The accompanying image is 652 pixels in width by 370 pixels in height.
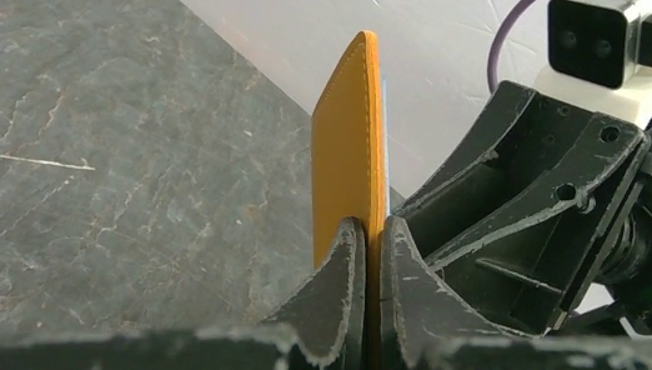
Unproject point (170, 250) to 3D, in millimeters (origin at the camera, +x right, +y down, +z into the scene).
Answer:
(-112, 47, 410)

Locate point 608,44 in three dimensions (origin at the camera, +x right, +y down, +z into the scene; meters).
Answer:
(0.127, -0.063, 0.228)

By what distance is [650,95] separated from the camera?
232mm

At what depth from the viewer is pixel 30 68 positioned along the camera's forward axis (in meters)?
0.46

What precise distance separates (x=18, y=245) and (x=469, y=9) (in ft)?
1.78

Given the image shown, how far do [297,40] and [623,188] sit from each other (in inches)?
22.67

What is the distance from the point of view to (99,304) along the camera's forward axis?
1.135 ft

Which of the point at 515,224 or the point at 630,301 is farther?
the point at 630,301

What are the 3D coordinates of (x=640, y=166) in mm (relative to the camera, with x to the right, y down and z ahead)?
(138, -8, 222)

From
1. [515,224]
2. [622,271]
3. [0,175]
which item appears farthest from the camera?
[0,175]

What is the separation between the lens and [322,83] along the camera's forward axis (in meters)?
0.75

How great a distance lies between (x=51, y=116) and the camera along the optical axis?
43.1 centimetres

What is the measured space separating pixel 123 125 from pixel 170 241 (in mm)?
123

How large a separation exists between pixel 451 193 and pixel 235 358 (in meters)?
0.20

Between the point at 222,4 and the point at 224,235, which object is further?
the point at 222,4

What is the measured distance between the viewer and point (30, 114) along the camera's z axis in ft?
1.38

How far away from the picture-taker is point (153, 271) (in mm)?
387

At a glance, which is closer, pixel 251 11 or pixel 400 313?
pixel 400 313

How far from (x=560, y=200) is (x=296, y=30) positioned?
58.3cm

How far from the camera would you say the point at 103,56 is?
0.53m

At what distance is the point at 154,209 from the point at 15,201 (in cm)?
9.4

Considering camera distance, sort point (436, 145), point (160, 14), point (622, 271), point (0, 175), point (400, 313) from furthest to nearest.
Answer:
1. point (436, 145)
2. point (160, 14)
3. point (0, 175)
4. point (622, 271)
5. point (400, 313)

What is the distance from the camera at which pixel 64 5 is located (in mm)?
545
